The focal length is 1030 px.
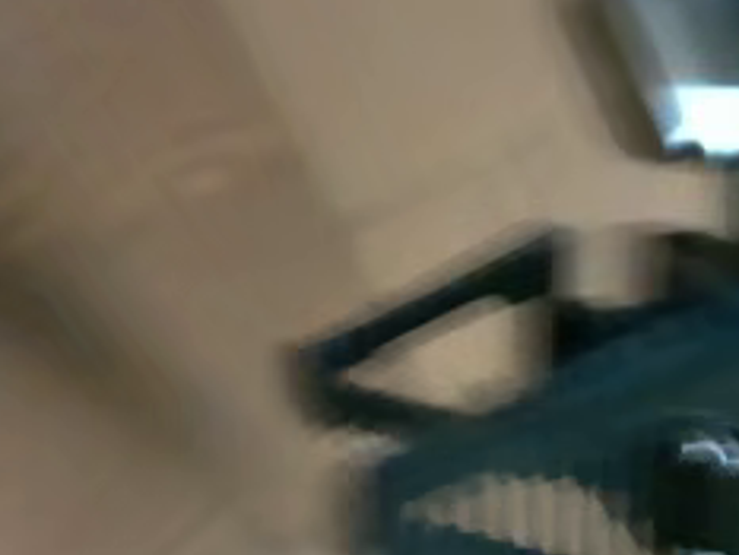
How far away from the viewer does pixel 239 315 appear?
2.130ft

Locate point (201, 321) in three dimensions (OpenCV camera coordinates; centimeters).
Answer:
(-10.0, 2.7, 60.2)

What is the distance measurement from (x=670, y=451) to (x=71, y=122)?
46.1 cm

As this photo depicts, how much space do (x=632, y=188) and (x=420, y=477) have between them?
0.752 m

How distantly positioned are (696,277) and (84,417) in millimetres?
320

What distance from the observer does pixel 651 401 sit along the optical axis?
0.173 metres

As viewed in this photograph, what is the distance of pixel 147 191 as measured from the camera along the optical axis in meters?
0.614

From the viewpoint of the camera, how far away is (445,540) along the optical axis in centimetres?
17.6

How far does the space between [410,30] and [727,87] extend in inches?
28.29

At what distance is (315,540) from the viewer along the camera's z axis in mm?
605

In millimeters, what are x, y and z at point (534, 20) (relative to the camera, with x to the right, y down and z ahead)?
(131, -208, 883)

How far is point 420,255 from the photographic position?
36.93 inches

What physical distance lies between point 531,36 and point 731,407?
2.457 feet

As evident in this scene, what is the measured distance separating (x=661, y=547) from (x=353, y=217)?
30.32 inches

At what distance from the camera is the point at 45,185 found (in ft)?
1.712

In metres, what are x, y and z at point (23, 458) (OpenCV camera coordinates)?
(-0.144, 0.075, 0.412)

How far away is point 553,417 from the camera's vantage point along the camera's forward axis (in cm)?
17.5

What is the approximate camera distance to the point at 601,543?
186mm
